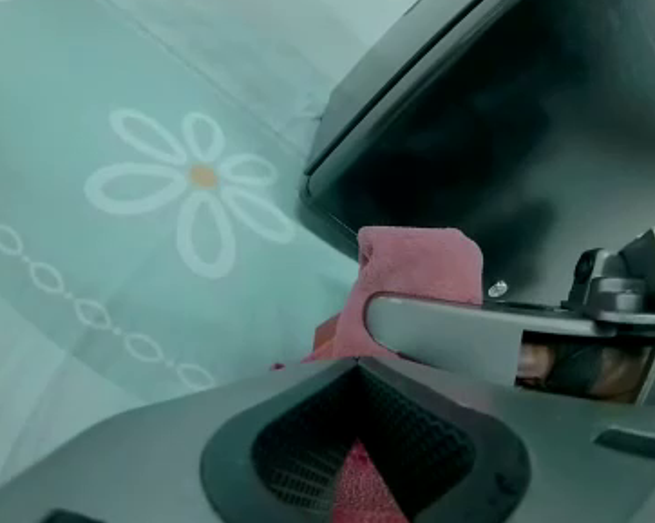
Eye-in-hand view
1. I need to know: is the point at [145, 66] over 16 in from the camera? Yes or no?
no
2. What's the as-the-crow-flies distance from the point at [219, 62] to the point at [154, 216]? (in inches)
10.5 in
3. Any idea how far the point at [145, 66] is from the point at [187, 158]? (in inches)
4.9 in
4. depth of the point at [228, 212] relative to the point at [221, 350], how much more
(in inches)
2.0 in
5. How far back is the point at [187, 158] relative to the point at [154, 216], as seen by the camera? (in inches)
1.5 in
6. Looking at this photo, what's the depth of the point at [219, 62]? (in inches)
11.2 in
